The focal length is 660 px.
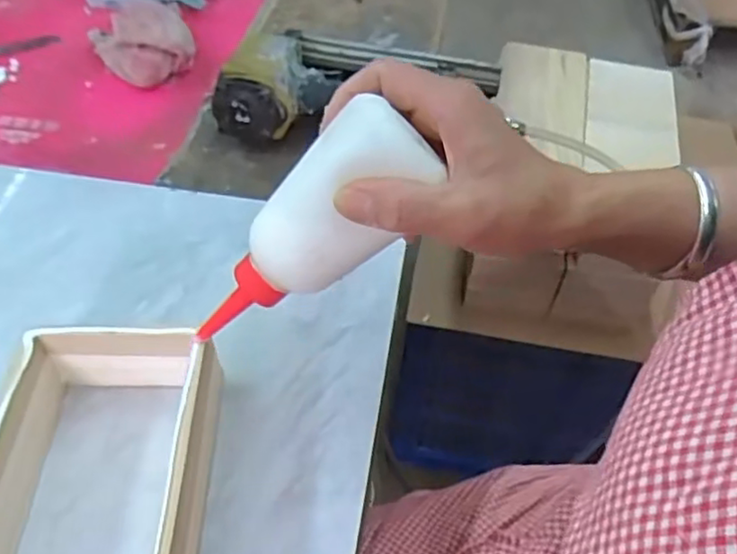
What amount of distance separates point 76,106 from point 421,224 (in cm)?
45.2

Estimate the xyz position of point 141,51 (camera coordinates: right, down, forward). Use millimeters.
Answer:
(-213, -211, 614)

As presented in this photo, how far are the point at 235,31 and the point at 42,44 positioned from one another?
19.9 cm

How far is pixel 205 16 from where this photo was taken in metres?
0.703

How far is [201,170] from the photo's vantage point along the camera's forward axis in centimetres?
56.2

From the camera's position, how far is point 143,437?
38.2 cm

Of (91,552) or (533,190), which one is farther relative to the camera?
(91,552)

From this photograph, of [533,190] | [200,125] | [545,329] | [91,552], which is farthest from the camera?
[545,329]

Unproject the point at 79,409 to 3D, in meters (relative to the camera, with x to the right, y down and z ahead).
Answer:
(-0.172, 0.079, 0.391)

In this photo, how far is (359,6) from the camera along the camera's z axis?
730 millimetres

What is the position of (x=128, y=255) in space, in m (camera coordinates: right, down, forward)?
(-0.174, -0.015, 0.474)

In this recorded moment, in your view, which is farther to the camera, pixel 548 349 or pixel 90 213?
pixel 548 349

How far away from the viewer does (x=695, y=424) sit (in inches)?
6.64

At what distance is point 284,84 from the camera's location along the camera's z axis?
0.536m

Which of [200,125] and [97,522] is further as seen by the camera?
[200,125]

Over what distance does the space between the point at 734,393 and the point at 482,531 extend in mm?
287

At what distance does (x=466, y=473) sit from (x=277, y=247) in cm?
86.2

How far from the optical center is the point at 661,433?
0.575ft

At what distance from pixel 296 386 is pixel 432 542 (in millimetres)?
135

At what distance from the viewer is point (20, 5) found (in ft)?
2.389

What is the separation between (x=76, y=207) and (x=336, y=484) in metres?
0.292

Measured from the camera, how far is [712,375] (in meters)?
0.176

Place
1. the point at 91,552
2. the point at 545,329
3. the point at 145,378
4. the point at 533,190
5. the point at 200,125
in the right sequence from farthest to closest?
1. the point at 545,329
2. the point at 200,125
3. the point at 145,378
4. the point at 91,552
5. the point at 533,190
